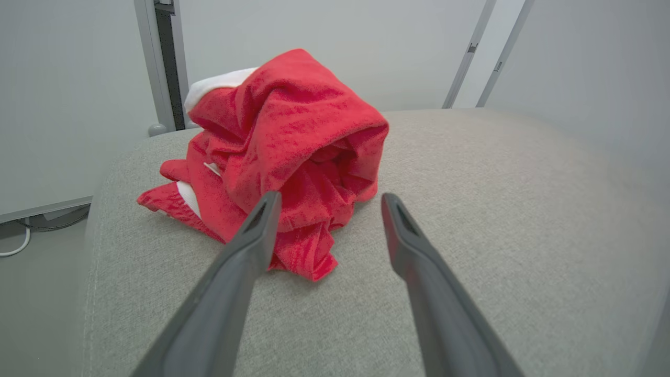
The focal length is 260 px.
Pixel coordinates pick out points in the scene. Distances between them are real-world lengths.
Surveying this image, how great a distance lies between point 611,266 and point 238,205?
330 millimetres

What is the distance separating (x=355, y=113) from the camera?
132 mm

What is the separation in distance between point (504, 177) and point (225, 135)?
0.322 m

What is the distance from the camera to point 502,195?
0.278m

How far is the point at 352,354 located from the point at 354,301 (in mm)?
31

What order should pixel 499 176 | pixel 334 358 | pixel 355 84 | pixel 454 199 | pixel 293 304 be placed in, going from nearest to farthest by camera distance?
pixel 334 358
pixel 293 304
pixel 454 199
pixel 499 176
pixel 355 84

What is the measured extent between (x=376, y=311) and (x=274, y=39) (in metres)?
0.643

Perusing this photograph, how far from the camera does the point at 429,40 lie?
866 millimetres

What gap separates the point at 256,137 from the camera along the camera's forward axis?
13.8 cm

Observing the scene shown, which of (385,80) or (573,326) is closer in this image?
(573,326)

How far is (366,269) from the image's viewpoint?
186 mm

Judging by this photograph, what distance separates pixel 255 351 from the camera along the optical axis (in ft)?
0.469

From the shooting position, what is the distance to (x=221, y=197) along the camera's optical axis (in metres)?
0.175

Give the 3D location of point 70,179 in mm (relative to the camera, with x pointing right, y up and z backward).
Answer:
(-576, 20, -539)

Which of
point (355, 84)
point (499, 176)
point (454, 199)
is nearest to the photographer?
point (454, 199)

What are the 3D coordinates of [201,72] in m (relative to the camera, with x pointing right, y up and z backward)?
(-0.293, 0.259, -0.565)

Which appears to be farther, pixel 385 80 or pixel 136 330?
pixel 385 80

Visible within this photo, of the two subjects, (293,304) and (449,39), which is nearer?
(293,304)

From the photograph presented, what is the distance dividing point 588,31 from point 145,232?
1.064m

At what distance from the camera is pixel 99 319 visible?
0.162 meters

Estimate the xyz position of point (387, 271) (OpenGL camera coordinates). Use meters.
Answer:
(0.040, -0.061, -0.186)

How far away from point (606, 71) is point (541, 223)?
0.731 metres

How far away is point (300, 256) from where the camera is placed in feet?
0.507
